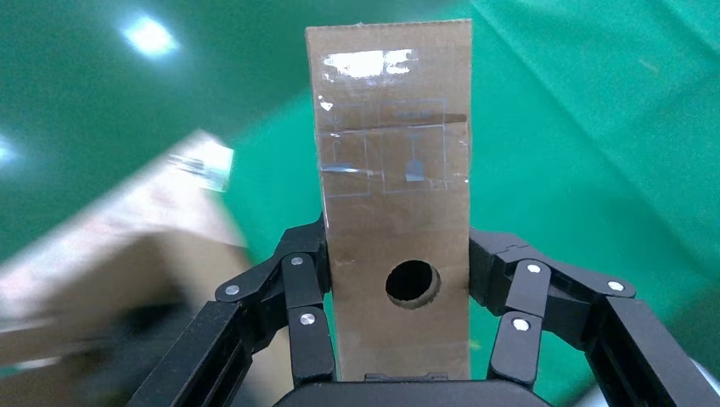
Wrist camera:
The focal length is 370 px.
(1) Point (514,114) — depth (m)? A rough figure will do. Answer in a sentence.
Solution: From where the picture was taken, point (514,114) is about 0.62 metres away.
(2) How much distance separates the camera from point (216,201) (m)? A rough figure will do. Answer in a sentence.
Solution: From where the picture was taken, point (216,201) is about 0.64 metres away.
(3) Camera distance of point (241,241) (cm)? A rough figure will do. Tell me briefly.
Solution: Point (241,241) lies at roughly 63 centimetres from the camera.
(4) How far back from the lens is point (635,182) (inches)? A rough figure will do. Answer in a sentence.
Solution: The estimated depth of point (635,182) from the camera is 23 inches.
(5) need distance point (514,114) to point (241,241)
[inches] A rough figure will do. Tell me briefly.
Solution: From point (514,114) to point (241,241) it is 20 inches.
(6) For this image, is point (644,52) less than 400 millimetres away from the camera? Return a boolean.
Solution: False
